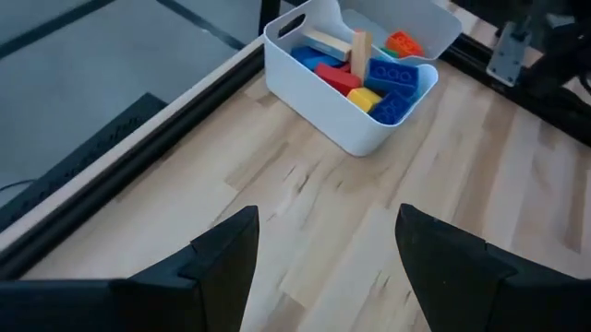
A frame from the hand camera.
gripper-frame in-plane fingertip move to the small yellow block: 6.2 cm right, then 1.7 cm up
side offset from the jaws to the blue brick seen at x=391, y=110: 10.1 cm right
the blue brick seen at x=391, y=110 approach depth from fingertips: 26.6 cm
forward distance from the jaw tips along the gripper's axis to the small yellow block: 25.2 cm
